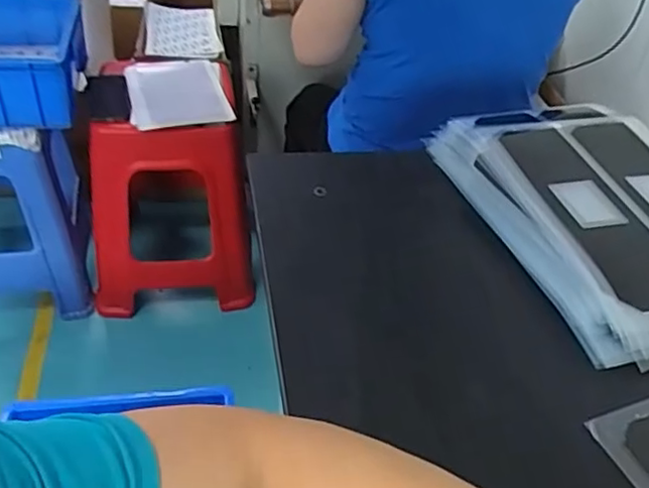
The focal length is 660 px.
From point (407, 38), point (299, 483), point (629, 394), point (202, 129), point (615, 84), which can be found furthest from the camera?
point (615, 84)

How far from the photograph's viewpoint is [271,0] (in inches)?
45.72

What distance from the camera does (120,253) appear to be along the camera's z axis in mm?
1426

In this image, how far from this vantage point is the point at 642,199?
656 mm

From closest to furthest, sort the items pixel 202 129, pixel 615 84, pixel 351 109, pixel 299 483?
pixel 299 483, pixel 351 109, pixel 202 129, pixel 615 84

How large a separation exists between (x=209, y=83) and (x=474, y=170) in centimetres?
82.2

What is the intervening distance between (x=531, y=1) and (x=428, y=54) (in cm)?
15.3

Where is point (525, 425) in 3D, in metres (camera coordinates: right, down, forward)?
(0.158, 0.143, 0.521)

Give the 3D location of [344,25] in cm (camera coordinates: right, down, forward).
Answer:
(3.0, -33.2, 101.2)

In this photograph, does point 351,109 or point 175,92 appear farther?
point 175,92

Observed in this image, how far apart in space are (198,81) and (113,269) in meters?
0.45

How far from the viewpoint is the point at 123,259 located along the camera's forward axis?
1430 mm

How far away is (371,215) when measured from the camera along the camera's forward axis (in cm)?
65.8

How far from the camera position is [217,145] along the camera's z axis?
50.08 inches

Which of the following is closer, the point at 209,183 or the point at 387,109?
the point at 387,109

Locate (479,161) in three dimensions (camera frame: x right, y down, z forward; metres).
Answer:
(0.160, -0.085, 0.686)

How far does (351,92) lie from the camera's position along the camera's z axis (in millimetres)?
1040

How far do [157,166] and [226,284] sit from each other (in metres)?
0.33

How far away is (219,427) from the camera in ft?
1.29

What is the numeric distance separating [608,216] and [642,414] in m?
0.19

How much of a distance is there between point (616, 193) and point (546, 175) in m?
0.07

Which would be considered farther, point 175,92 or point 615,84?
point 615,84

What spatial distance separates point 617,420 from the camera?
0.51m
